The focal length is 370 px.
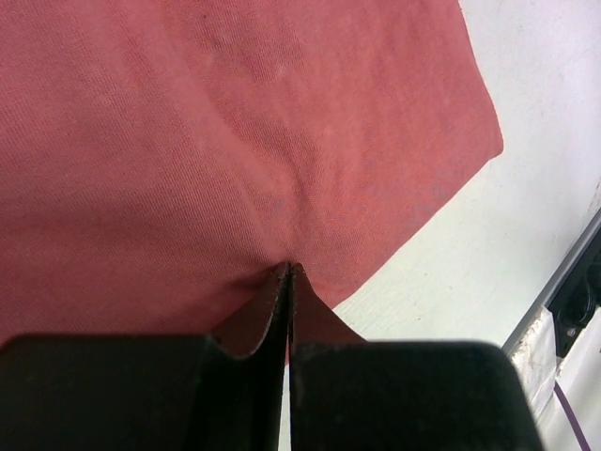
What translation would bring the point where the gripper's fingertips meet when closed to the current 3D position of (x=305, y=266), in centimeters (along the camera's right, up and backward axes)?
(0.8, 0.8, -0.9)

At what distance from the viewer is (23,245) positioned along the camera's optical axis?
0.098m

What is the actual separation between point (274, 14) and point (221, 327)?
10.6 centimetres

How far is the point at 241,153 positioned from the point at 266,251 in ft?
0.124

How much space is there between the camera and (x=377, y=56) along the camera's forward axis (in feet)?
0.526

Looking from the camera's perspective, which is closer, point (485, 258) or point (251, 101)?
point (251, 101)

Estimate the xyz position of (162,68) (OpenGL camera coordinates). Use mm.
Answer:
(-43, 48, -109)

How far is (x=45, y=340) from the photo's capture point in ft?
0.110

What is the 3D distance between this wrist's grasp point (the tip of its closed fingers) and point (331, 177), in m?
0.050

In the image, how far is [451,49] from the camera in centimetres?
18.4

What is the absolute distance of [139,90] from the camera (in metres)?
0.105

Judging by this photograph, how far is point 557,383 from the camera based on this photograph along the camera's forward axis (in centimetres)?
39.0

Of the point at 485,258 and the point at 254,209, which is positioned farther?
the point at 485,258

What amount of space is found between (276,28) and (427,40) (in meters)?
0.086

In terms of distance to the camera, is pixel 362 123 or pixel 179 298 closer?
pixel 179 298

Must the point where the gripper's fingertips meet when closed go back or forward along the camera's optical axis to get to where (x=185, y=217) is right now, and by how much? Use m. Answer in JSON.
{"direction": "back", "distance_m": 0.030}

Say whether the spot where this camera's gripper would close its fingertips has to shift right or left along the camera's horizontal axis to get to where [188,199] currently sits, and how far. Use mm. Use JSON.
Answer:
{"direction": "left", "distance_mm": 30}

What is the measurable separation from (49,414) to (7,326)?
9.5 centimetres

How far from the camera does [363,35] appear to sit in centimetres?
15.3

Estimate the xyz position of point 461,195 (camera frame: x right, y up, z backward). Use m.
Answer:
(0.096, 0.020, -0.226)

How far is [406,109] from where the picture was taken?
17.6cm

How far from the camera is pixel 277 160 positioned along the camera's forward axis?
13.9 centimetres

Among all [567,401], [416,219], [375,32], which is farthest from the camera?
[567,401]

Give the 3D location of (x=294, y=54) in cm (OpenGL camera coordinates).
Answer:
(-0.4, 6.4, -13.4)

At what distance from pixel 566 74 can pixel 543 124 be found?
47 millimetres

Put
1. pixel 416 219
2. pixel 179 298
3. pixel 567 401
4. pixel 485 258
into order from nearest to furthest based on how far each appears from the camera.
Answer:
pixel 179 298, pixel 416 219, pixel 485 258, pixel 567 401

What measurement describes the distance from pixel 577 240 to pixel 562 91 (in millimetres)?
163
